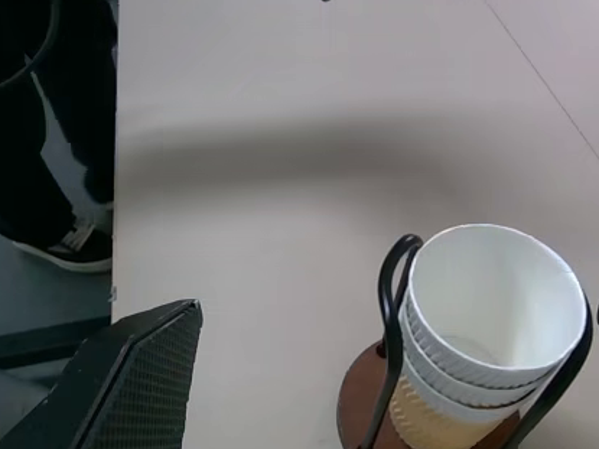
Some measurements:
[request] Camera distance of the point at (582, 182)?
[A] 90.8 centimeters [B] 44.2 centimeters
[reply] B
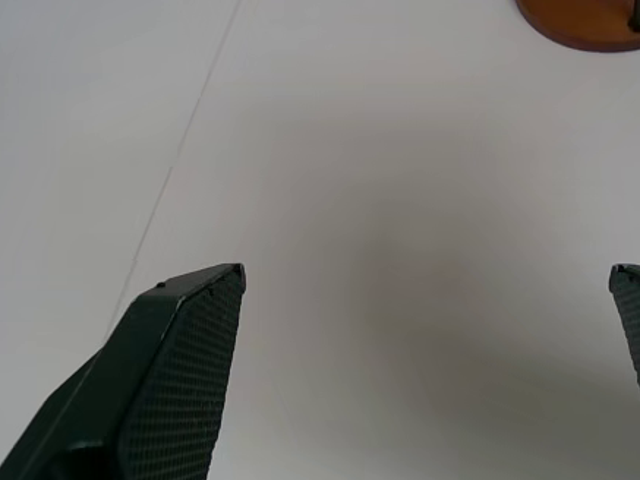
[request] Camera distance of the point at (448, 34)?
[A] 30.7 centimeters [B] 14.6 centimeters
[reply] A
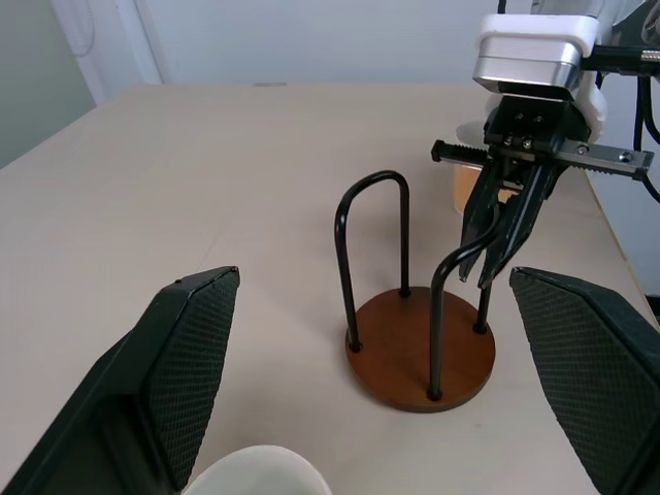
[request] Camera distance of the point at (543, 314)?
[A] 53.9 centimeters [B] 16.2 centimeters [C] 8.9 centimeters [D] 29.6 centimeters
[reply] C
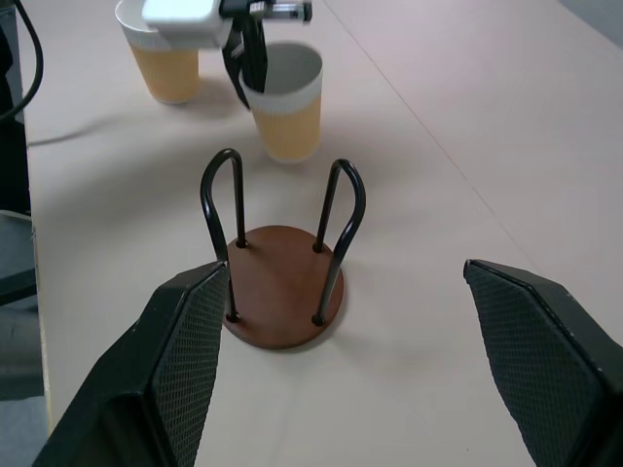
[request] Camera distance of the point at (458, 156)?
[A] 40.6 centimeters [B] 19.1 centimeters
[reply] A
